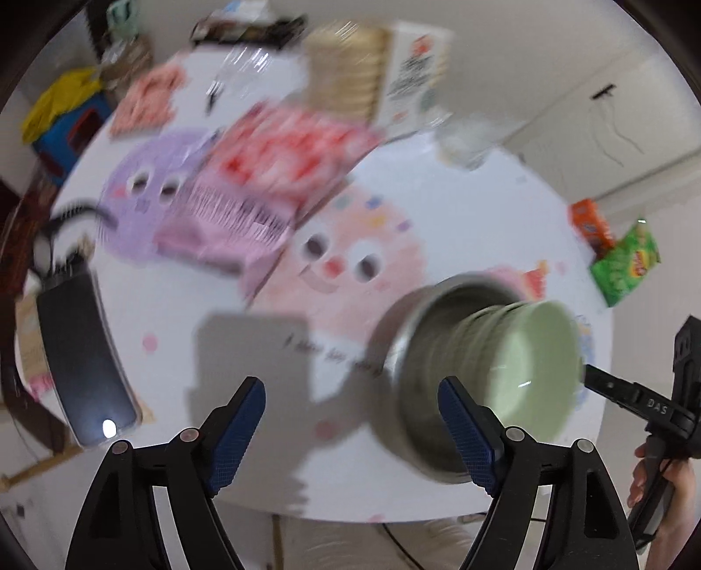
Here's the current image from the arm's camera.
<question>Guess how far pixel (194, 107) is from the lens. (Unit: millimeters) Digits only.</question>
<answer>215</answer>
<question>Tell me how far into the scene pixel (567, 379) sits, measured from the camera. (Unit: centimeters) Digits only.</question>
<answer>17.3</answer>
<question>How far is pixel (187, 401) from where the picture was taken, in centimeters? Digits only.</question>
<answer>18.2</answer>
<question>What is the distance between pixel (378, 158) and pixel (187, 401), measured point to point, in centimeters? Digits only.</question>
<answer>30.6</answer>
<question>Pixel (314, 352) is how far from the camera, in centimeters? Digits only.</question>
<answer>21.8</answer>
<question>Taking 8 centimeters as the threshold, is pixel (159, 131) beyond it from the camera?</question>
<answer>Yes.</answer>
